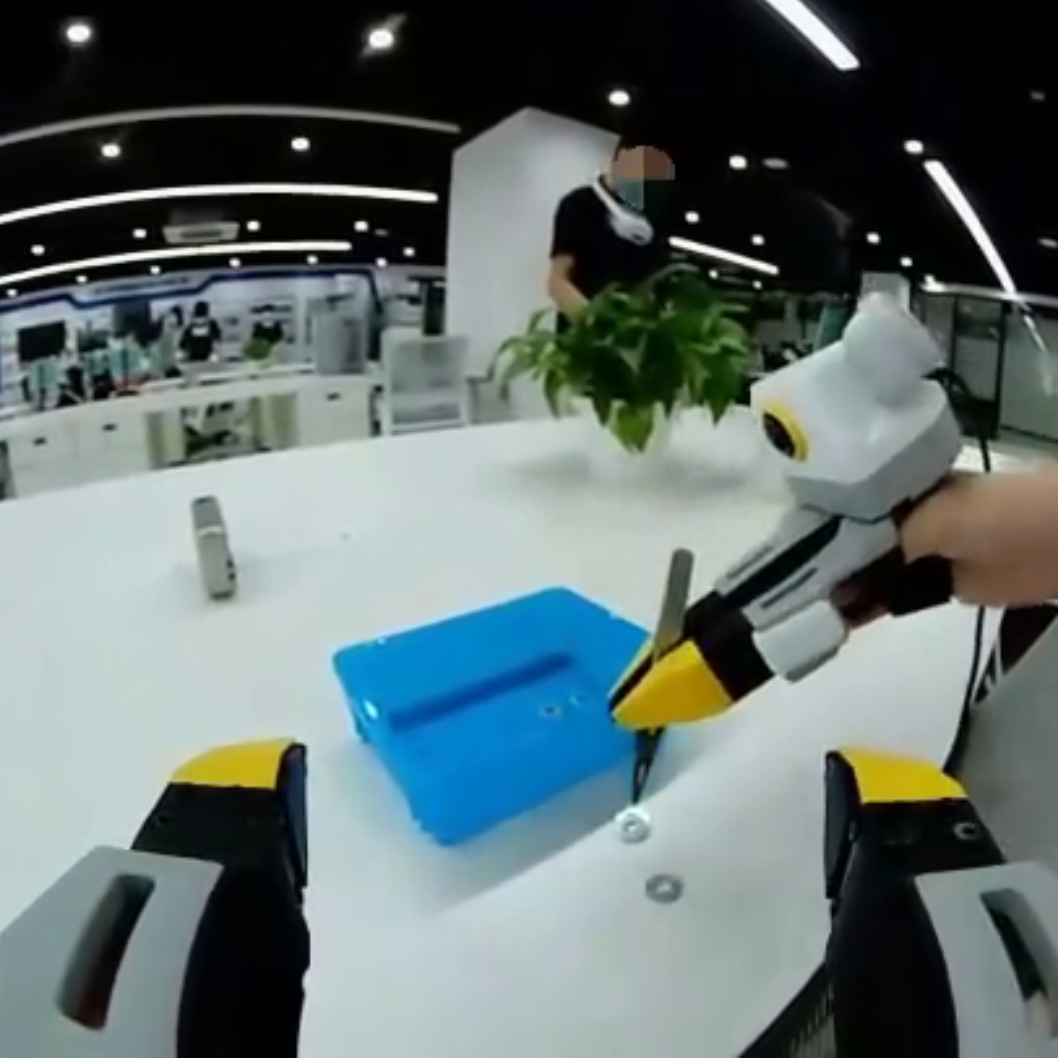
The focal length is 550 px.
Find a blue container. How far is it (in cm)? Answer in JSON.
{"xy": [480, 712], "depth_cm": 31.2}
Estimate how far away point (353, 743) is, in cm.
27.6
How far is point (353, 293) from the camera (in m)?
4.984
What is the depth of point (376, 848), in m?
0.207
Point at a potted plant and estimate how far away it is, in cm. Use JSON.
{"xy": [655, 347], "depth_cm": 73.5}
